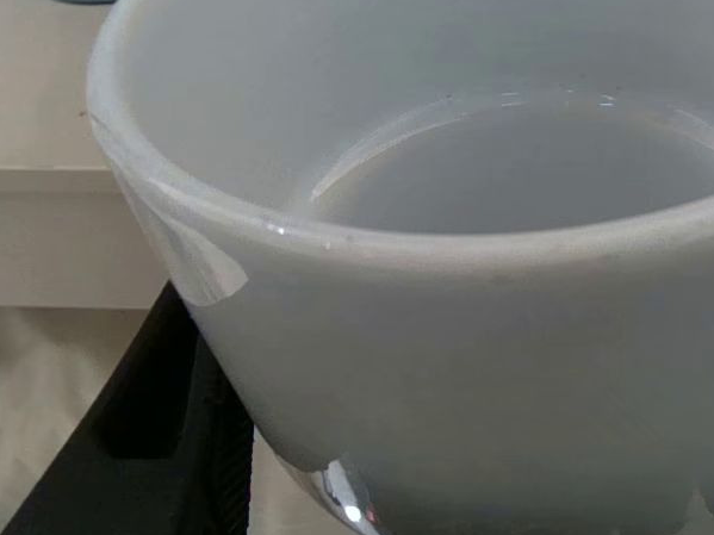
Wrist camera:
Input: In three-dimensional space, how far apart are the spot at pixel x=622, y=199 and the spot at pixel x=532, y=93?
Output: 25 mm.
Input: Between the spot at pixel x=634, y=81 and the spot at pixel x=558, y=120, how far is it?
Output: 14 mm.
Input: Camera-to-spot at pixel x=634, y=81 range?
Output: 120 mm.
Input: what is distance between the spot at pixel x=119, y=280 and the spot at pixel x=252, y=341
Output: 402 mm.
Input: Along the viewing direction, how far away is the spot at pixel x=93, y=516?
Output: 74 mm.
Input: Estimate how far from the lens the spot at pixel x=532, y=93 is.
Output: 128 mm.
